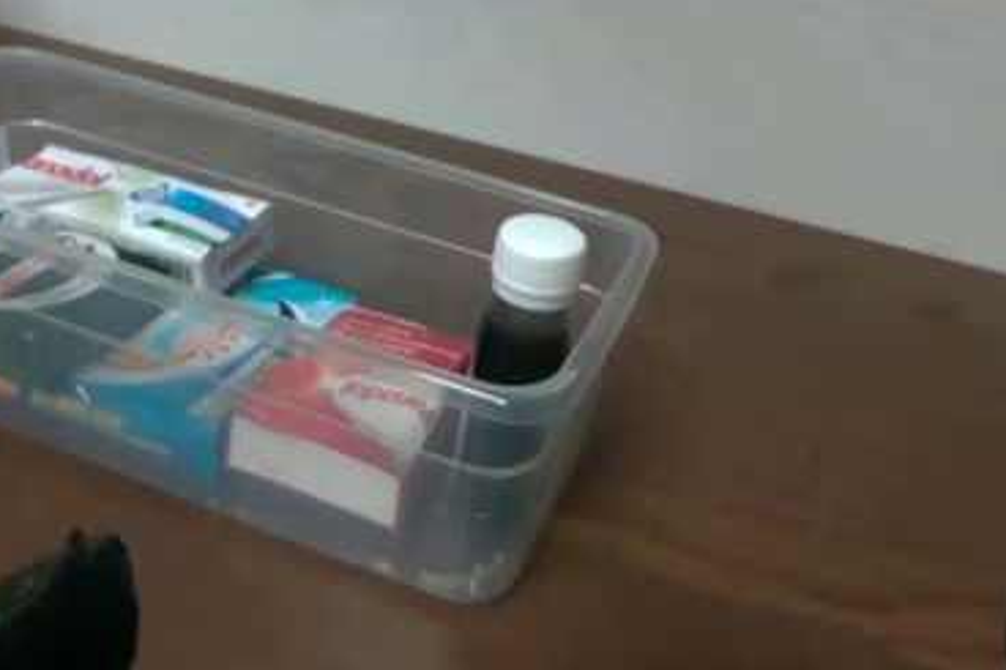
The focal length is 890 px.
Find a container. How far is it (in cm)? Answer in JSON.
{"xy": [364, 192], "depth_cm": 37.1}
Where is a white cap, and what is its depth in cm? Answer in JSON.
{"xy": [539, 244], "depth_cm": 28.1}
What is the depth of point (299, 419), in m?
0.276
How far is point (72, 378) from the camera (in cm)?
30.7
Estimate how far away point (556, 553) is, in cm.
32.5
